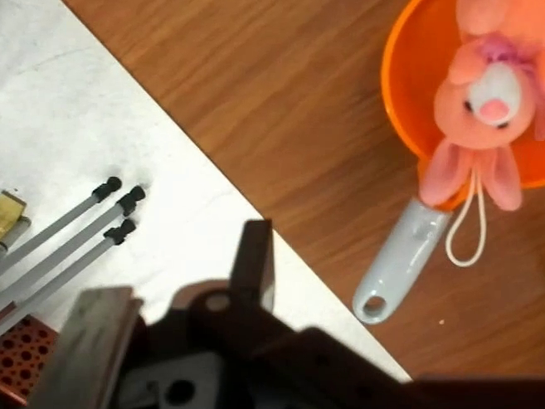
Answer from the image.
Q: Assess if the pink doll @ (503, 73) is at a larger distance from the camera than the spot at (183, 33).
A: no
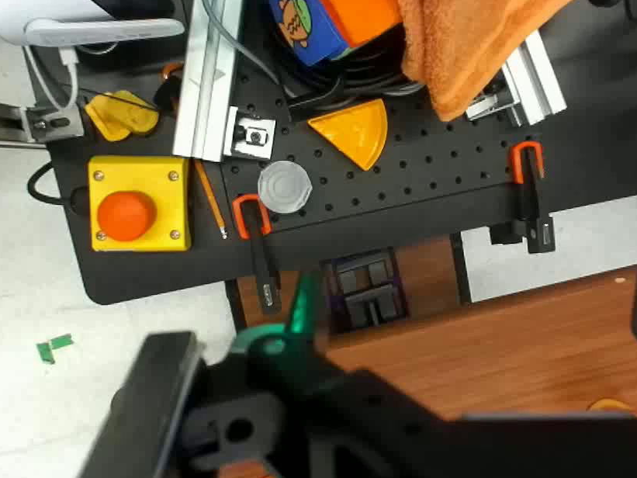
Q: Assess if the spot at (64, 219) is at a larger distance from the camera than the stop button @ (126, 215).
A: yes
